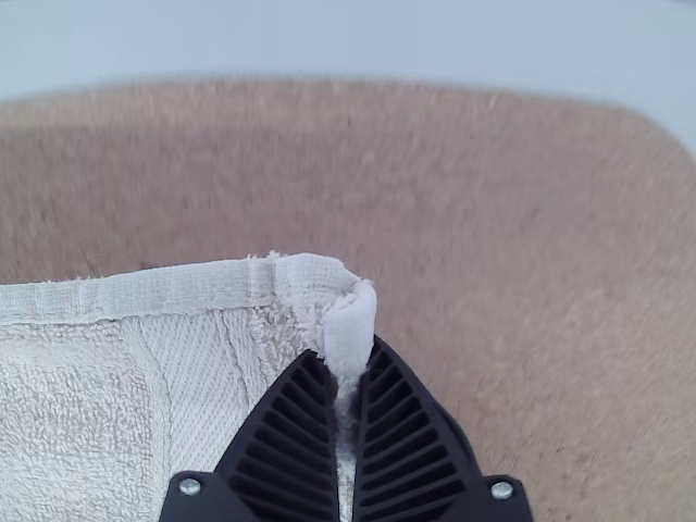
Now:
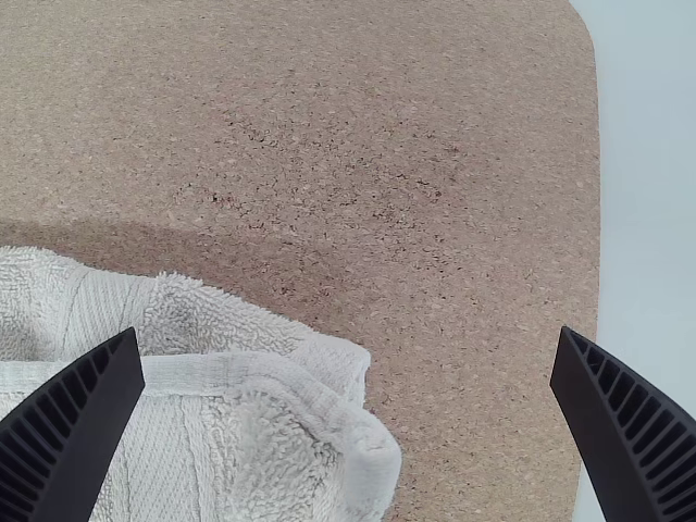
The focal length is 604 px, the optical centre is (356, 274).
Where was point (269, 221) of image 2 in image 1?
out of view
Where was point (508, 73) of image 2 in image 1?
[643, 321]
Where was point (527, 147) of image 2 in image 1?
[664, 417]
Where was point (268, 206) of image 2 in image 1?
out of view
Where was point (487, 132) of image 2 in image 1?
[624, 415]
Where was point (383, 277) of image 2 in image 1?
out of view
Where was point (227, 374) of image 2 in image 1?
moved
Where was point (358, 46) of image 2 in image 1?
[464, 336]
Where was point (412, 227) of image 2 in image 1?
out of view
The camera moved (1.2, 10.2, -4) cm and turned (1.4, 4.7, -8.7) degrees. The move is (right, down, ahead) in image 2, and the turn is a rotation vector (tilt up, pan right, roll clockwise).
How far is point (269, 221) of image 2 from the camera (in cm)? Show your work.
In image 1: out of view, so can't triangulate
Estimated depth ≈ 17.8 cm
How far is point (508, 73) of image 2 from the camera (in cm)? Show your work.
In image 1: (643, 321)
Lens distortion: too large to triangulate
Estimated depth ≈ 20.1 cm
